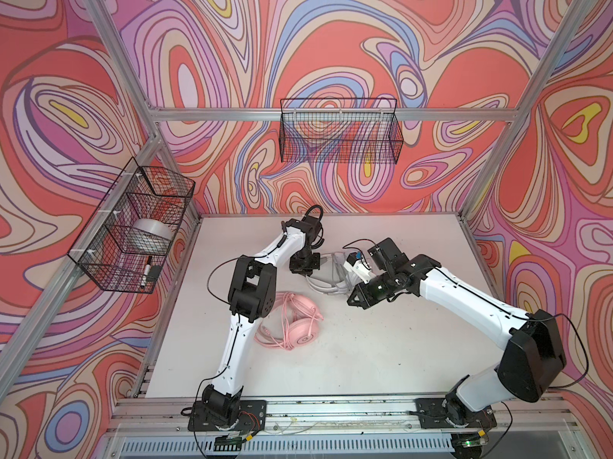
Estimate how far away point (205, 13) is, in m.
0.749
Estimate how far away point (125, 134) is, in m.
0.825
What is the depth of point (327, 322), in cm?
92.4
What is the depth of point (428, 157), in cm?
109.1
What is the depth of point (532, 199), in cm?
88.4
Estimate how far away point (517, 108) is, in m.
0.931
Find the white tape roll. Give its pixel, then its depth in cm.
(146, 235), 71.0 cm
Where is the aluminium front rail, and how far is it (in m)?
(539, 413), 0.767 m
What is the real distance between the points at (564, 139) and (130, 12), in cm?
121.2
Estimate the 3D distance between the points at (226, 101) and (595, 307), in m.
1.173
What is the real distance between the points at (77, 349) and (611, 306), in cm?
123.0
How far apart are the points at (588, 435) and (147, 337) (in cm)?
127.3
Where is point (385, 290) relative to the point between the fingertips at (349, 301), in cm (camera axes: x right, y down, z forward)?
7.8, -5.2, -11.1
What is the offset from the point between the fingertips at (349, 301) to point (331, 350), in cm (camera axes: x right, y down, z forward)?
-4.9, 16.0, 5.3
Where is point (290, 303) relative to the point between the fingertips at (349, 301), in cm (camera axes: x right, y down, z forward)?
-17.8, 2.3, 7.7
